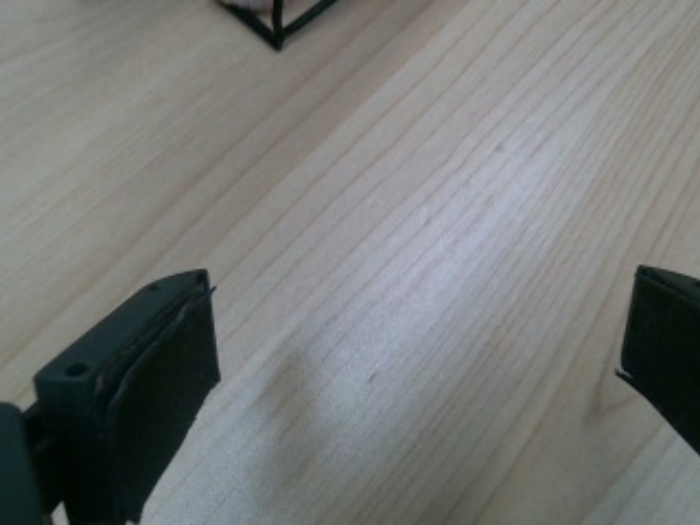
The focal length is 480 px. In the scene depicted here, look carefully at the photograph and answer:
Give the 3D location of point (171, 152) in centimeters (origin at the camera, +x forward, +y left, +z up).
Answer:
(15.6, 5.8, 3.6)

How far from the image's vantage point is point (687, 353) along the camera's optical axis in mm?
75

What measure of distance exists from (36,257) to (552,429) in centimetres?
15.6

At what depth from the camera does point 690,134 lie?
13.9 cm

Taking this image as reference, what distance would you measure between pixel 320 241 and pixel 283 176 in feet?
0.085

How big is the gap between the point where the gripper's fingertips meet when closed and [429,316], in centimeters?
2.0

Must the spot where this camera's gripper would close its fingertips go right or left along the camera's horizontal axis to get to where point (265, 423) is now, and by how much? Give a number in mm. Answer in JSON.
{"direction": "left", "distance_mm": 37}

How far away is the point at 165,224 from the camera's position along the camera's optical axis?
0.148 metres

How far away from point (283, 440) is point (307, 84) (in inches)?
4.44

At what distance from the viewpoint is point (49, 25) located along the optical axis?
18.2cm

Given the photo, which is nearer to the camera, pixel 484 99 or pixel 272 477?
pixel 272 477

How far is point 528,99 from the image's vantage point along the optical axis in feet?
0.490

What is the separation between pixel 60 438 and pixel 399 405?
0.261ft

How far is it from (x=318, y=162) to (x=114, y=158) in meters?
0.068

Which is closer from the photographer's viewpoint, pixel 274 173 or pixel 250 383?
pixel 250 383

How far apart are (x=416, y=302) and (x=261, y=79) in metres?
0.094

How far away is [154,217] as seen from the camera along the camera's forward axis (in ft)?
0.488

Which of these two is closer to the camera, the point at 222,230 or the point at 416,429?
the point at 416,429

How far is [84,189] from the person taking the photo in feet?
0.509

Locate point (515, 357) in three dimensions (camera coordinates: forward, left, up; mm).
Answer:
(123, -43, -25)

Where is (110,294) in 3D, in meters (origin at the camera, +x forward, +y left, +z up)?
(0.142, 0.070, -0.009)

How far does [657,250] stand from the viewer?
12.8cm

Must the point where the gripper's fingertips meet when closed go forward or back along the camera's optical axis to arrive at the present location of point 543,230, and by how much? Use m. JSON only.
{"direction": "forward", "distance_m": 0.022}

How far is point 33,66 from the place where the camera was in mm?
176

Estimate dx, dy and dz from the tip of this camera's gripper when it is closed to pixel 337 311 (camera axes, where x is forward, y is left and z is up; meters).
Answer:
(0.020, 0.018, -0.007)
